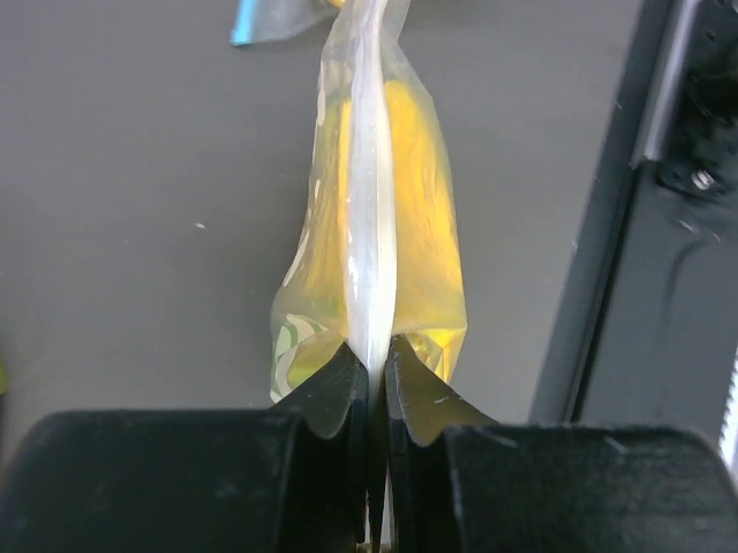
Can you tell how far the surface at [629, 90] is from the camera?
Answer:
Approximately 40.8 centimetres.
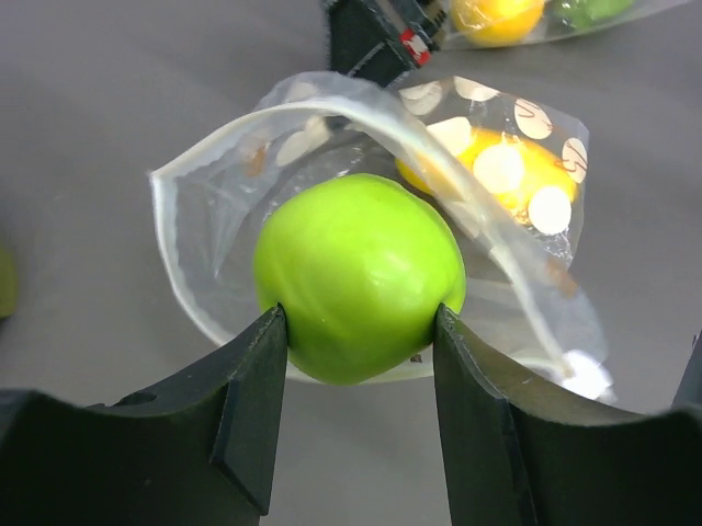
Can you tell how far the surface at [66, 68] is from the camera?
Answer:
Approximately 34.9 centimetres.
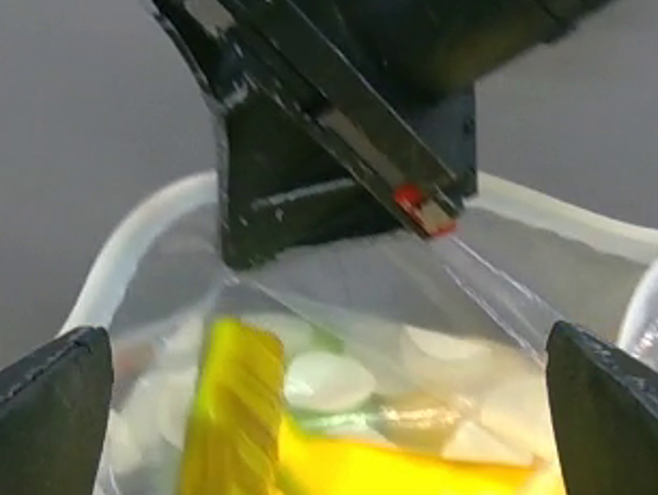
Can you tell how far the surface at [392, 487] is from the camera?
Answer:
Approximately 27.7 centimetres.
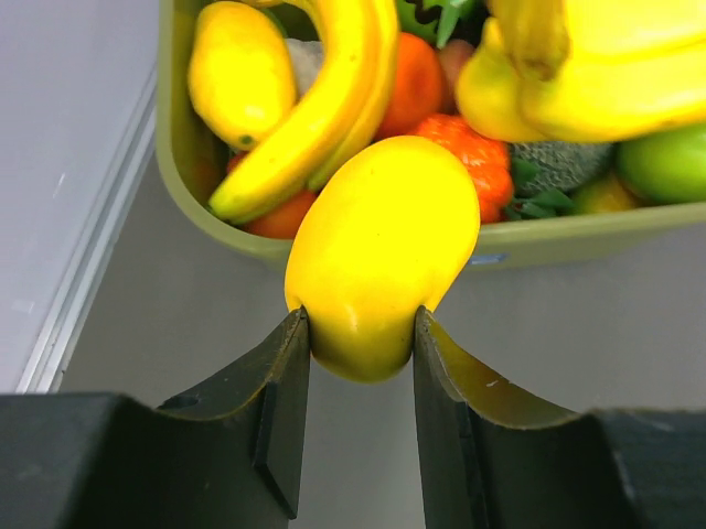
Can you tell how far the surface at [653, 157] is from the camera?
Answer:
Approximately 25.1 centimetres.
